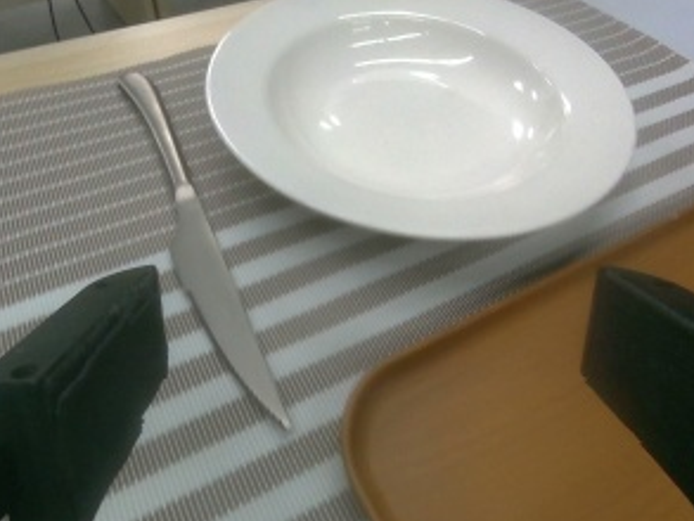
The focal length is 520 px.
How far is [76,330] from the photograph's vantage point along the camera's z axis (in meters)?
0.070

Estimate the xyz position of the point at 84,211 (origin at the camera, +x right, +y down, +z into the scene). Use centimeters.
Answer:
(-12.3, -2.3, 23.4)

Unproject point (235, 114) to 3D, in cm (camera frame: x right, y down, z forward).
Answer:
(-5.2, -6.8, 23.7)

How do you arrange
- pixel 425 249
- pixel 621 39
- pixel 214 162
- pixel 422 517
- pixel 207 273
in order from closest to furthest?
pixel 422 517 < pixel 207 273 < pixel 425 249 < pixel 214 162 < pixel 621 39

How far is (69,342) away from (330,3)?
11.46 inches

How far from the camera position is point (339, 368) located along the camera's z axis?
19.9cm

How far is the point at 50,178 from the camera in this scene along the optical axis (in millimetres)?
246

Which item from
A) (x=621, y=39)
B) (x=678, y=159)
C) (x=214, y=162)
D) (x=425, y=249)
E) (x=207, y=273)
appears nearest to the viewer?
(x=207, y=273)

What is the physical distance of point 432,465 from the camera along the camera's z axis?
0.577 feet

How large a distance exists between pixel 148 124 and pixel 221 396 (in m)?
0.164

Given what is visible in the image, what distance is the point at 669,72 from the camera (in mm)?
343

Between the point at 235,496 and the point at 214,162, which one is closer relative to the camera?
the point at 235,496

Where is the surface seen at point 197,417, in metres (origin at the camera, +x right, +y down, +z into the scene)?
(-0.054, 0.056, 0.182)

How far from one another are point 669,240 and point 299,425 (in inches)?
7.54

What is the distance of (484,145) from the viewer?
0.897 ft

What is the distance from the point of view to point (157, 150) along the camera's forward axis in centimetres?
26.4

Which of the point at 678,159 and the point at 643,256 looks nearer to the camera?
the point at 643,256

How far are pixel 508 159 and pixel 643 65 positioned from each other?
16.2 cm

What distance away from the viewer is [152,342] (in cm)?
8.6

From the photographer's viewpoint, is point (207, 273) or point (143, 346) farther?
point (207, 273)

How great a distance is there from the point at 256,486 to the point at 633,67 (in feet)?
1.126

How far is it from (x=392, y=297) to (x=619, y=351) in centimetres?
13.4

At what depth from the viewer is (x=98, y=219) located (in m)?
0.233
